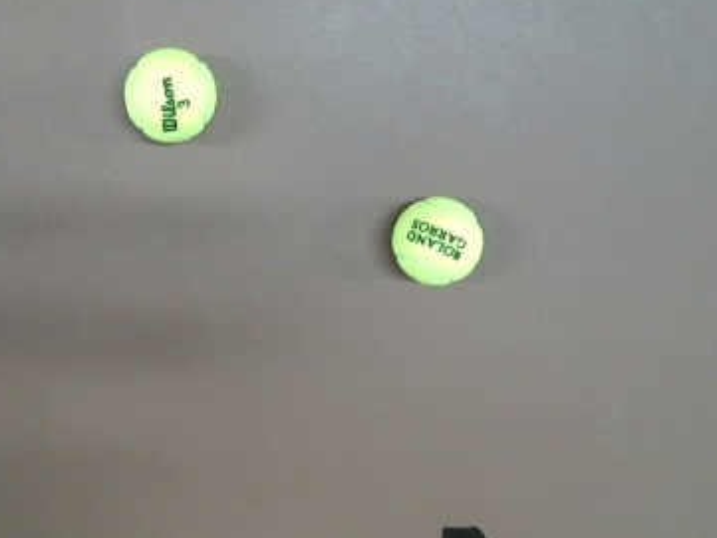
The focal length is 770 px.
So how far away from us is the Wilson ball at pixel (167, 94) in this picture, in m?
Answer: Approx. 0.536 meters
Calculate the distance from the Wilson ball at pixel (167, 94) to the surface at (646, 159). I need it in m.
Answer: Approx. 0.381 meters
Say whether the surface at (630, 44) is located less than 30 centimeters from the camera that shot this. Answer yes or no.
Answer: No
